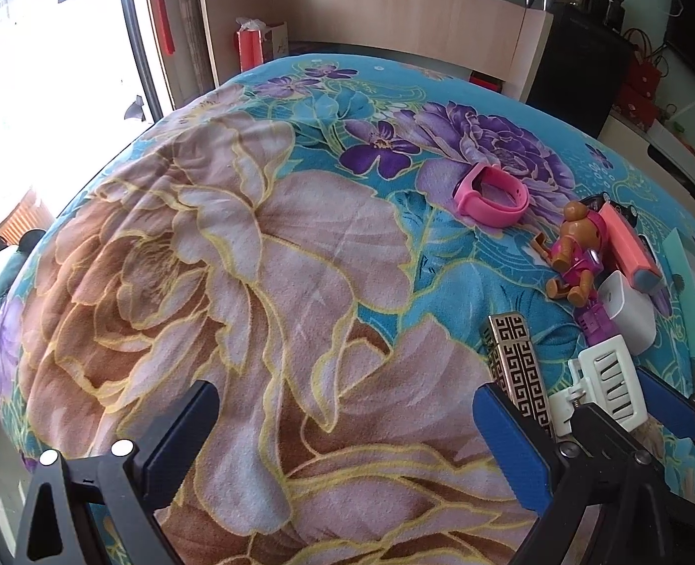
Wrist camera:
> I want to know how far the point at (369, 545) is from the camera.
approx. 8.8 cm
> If I drew a straight line from the point at (550, 350) to the point at (413, 437), how long would it be?
approx. 9.1 cm
> Given 20 cm, is the point at (184, 360) nearer the camera than that? Yes or no?
yes
> Need depth of the point at (201, 175) from the camera.
approx. 18.9 cm
> please estimate depth for the point at (413, 437)
approx. 11.4 cm
> What's the range from the camera to the point at (424, 108)?
approx. 27.5 cm
> distance from camera to the point at (550, 350)?
approx. 13.7 cm
